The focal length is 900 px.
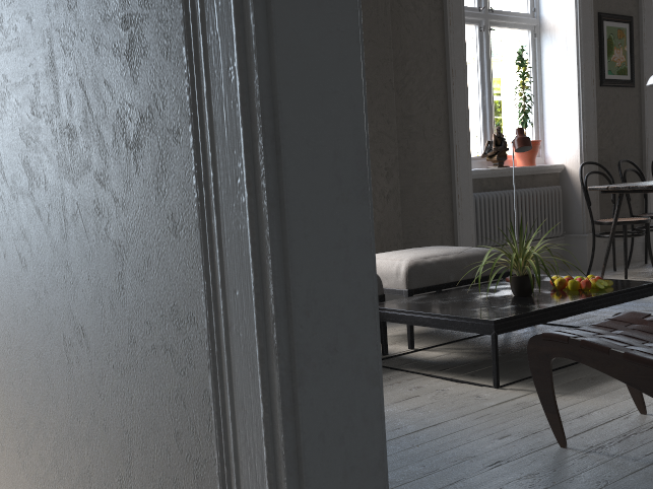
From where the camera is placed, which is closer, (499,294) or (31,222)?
(31,222)

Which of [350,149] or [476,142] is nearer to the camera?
[350,149]

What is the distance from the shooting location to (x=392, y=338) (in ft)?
16.5

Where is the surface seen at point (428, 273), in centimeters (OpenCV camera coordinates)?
(54, 15, 474)

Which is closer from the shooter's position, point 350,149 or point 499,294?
point 350,149

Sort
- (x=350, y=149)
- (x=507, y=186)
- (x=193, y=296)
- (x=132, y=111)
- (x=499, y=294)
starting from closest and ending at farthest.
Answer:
(x=350, y=149) → (x=193, y=296) → (x=132, y=111) → (x=499, y=294) → (x=507, y=186)

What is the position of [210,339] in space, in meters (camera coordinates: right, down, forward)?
(-0.19, 0.16, 1.51)

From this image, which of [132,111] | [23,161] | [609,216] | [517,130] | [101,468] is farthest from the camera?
[609,216]

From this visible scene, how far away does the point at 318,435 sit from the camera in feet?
4.63

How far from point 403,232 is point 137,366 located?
444 centimetres

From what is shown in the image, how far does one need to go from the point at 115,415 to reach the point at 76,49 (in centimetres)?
75

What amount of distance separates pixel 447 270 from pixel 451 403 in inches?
53.8

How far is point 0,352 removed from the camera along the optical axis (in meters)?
2.40

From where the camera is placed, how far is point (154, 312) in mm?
1715

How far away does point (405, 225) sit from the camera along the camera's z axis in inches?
242

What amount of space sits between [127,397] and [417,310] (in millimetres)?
2409

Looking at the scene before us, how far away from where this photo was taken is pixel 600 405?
133 inches

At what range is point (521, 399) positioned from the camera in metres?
3.55

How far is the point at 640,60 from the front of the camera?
311 inches

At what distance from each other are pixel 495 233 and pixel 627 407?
144 inches

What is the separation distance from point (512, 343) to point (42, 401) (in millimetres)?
2965

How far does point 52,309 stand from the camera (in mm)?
2101

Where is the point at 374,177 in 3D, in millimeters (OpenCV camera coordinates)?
(304, -426, 5687)
